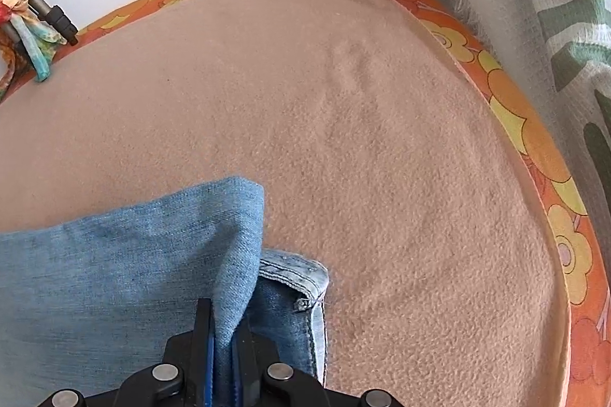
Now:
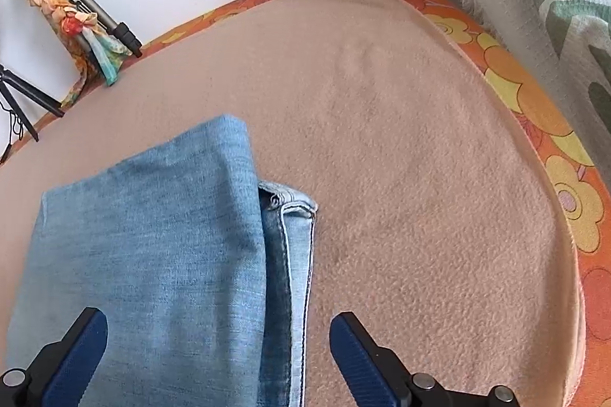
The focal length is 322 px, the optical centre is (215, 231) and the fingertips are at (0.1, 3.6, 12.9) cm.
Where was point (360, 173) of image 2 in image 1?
[372, 229]
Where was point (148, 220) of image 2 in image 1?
[121, 303]
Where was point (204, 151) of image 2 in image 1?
[205, 221]
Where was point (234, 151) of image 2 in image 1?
[243, 222]
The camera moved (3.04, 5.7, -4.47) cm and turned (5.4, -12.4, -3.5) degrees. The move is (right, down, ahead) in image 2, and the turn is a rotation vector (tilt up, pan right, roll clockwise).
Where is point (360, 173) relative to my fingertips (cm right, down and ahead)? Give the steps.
In image 1: (372, 229)
Lens distortion: noticeable, but triangulation still works here
Without the rotation = (372, 229) rotated by (-5.4, 12.4, 3.5) degrees = (470, 275)
Disparity in x = 470 - 360 = 110 px
Pixels from centre = 470 - 215 = 255 px
Depth = (focal length * move right - pixels from centre * move ahead) / disparity = (322 * 3.04 - 255 * (-4.47)) / 110 = (978.88 - (-1139.85)) / 110 = 2118.73 / 110 = 19.3 cm
Right of the camera ~ 9.4 cm
Down from the camera ~ -3.8 cm
Offset = (right, down, depth) - fingertips = (9.4, -3.8, 19.3) - (0.1, 3.6, 12.9) = (9.3, -7.4, 6.4) cm
Would the fingertips close on that exact spot? no
